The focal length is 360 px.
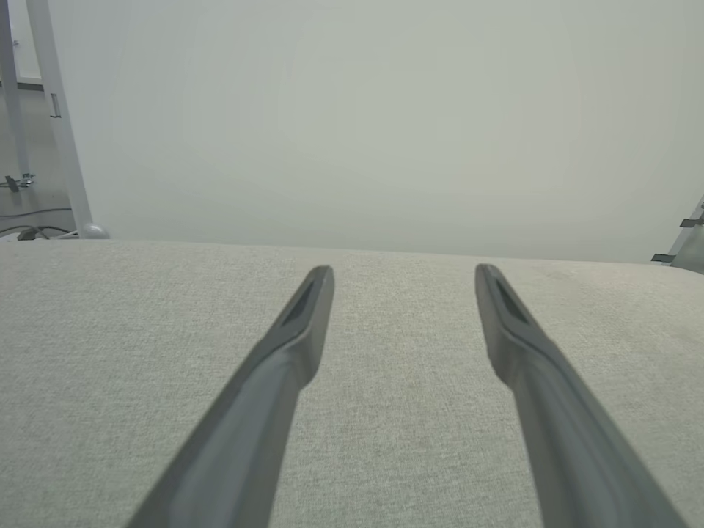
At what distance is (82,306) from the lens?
0.996 feet

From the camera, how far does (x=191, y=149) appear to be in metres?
0.585

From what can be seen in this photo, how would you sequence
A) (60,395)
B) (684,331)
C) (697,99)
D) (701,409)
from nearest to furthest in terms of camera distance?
(60,395) → (701,409) → (684,331) → (697,99)

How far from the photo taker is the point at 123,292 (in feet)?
1.060

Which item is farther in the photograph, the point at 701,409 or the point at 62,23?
the point at 62,23

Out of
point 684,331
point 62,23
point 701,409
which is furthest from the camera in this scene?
point 62,23

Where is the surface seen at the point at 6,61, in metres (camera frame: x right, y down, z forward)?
(-1.009, -0.590, 1.058)

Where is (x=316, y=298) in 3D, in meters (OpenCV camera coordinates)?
(-0.009, 0.009, 0.092)

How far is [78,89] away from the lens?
0.533m

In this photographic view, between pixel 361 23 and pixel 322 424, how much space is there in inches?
20.43

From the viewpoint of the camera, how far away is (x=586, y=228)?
69.3cm

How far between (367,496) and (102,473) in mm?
141

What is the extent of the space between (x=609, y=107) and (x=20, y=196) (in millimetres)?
1692

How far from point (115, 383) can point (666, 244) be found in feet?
3.278

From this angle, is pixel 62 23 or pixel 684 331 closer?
pixel 684 331

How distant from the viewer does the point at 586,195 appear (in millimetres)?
652

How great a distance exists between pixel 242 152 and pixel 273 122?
0.232 feet

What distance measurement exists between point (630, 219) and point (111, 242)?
89.6cm

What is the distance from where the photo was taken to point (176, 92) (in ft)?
1.769

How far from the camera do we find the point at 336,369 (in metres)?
0.266

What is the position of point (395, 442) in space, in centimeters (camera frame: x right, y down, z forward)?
(2.7, 11.2, 22.3)

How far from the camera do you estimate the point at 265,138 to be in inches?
22.80

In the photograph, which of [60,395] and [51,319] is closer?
[60,395]
